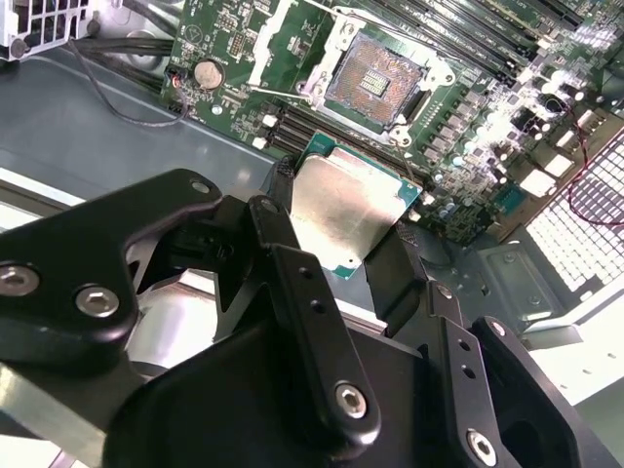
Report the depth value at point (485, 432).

About 7.2 cm.

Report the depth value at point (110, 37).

About 29.1 cm.

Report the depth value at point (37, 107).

About 23.4 cm.

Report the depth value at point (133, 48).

About 28.7 cm.

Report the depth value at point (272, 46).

About 27.6 cm.

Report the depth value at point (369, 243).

About 15.8 cm.

